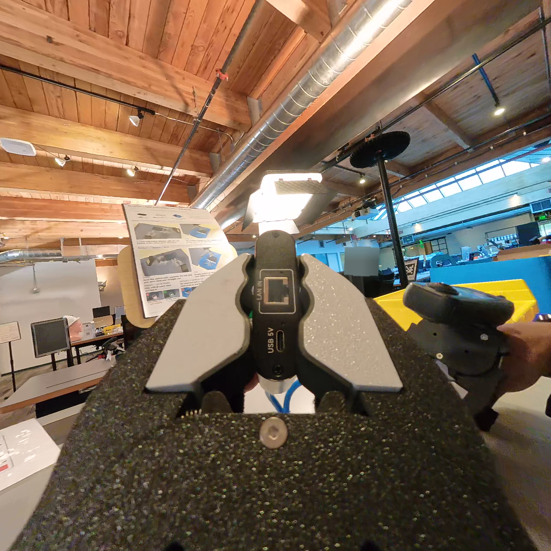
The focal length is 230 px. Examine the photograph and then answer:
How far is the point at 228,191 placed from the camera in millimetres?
4090

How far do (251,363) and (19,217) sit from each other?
20.669 feet

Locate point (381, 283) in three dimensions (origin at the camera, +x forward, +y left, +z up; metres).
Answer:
(2.476, -1.133, -0.091)

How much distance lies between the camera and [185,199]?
4.70 metres

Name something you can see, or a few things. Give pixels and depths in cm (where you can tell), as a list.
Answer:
- instruction sheet (176, 253): 68.6 cm
- yellow bin (522, 292): 54.6 cm
- lamp (286, 197)
- empty ethernet port (277, 290): 11.0 cm
- blue box (506, 268): 77.4 cm
- black switch (275, 328): 10.4 cm

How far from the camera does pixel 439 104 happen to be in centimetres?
360.8

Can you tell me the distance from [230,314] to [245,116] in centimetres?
341.6

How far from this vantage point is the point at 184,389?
0.203 ft

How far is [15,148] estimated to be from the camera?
2.51 meters

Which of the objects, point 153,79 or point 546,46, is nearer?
point 153,79

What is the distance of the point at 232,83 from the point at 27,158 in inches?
123.05

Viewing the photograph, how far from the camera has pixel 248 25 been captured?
5.347 feet

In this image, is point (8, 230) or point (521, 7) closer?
point (521, 7)

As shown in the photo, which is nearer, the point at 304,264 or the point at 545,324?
the point at 304,264

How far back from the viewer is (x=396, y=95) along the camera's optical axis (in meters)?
1.95

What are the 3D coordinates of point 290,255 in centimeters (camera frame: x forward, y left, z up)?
(12.0, -0.8, 1.0)

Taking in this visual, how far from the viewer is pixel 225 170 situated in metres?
3.13

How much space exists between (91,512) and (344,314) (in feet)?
0.26
